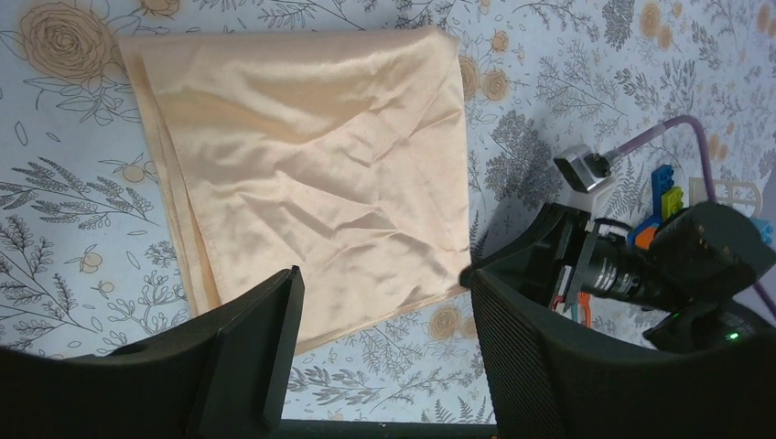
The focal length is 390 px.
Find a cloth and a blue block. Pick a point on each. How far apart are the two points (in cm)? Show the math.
Cloth: at (306, 123), depth ≈ 29.0 cm
Blue block: at (663, 173), depth ≈ 53.0 cm
Gap across the image ≈ 43.5 cm
Depth gap = 53.0 − 29.0 = 24.0 cm
Total distance = √(gap across the image² + depth gap²) = √(43.5² + 24.0²) = 49.7 cm
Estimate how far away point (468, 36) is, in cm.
34.4
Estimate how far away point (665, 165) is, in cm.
53.8
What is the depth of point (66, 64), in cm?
22.0
